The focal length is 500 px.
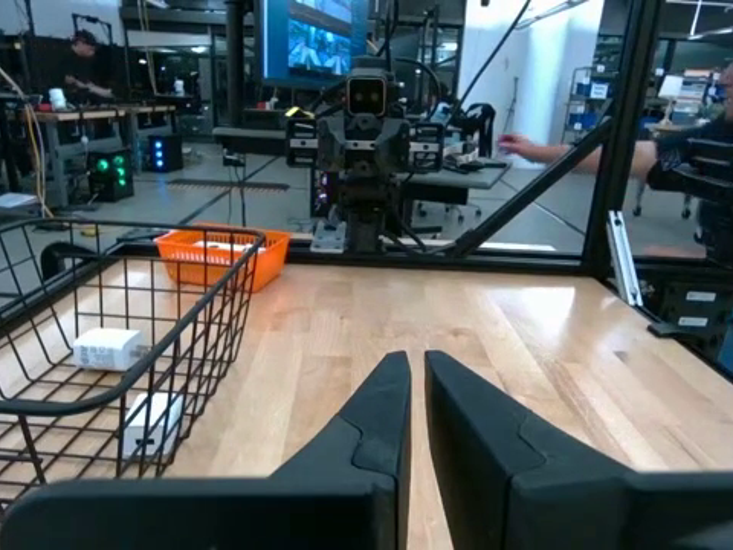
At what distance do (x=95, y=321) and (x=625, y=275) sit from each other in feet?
2.169

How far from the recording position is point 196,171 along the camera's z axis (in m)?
4.746

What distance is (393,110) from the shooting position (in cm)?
60.6

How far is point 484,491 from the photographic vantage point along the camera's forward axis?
2.69 inches

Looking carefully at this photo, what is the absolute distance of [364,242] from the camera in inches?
29.60

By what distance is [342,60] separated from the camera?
154.8 cm

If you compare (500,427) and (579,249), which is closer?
(500,427)

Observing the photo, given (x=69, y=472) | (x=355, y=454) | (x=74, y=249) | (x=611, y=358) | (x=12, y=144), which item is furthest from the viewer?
(x=12, y=144)

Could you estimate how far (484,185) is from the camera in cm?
120.5

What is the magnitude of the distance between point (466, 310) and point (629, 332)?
0.187 m

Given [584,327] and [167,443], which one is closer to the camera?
[167,443]

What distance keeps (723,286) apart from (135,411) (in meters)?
0.822

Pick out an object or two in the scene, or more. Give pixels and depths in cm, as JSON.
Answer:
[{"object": "blue screen", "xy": [310, 32], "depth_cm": 137.3}]

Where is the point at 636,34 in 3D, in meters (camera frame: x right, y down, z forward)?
(0.355, -0.317, 0.649)

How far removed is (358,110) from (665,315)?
569 mm

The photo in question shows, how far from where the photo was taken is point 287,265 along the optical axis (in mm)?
725

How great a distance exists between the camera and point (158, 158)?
466.7cm

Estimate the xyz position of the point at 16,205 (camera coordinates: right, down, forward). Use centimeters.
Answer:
(-261.2, -51.8, 366.7)
